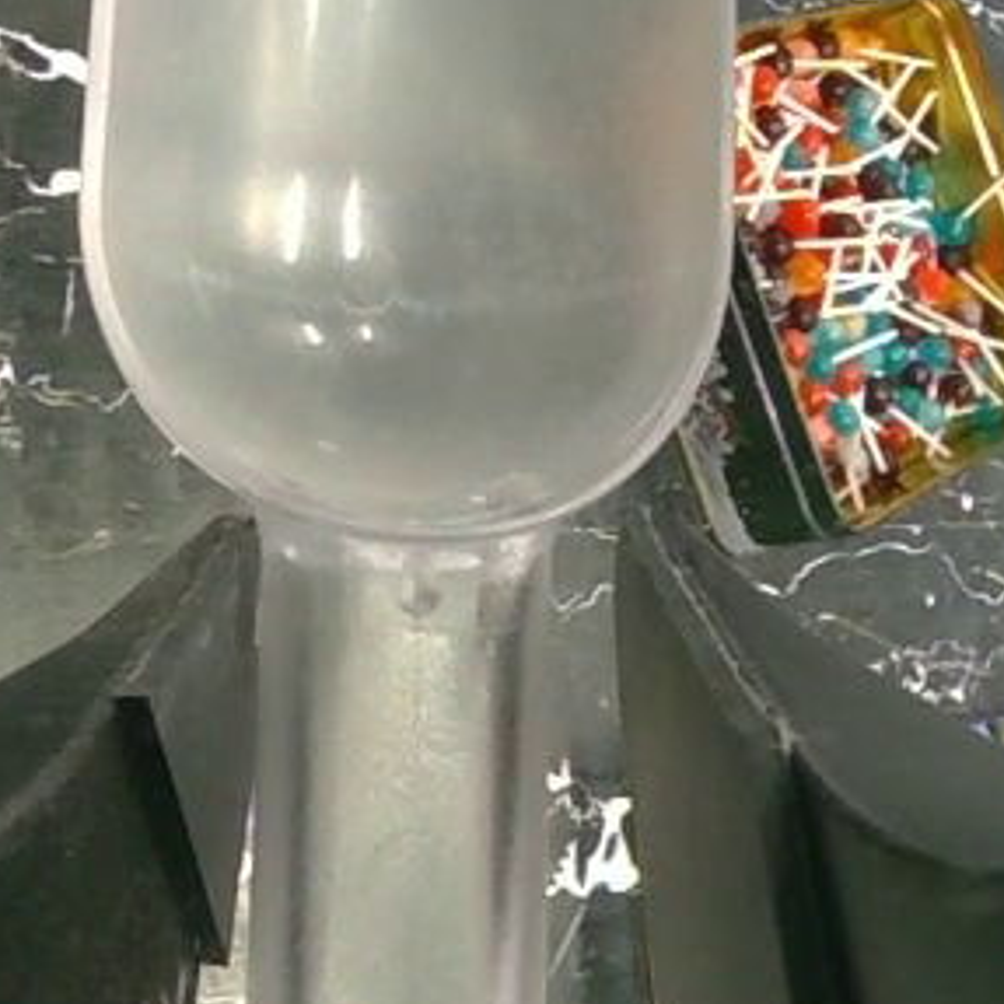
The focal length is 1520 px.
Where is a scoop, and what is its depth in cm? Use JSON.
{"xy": [404, 50], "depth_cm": 13.8}
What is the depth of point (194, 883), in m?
0.10
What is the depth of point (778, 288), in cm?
54.0
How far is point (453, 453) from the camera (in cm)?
13.2
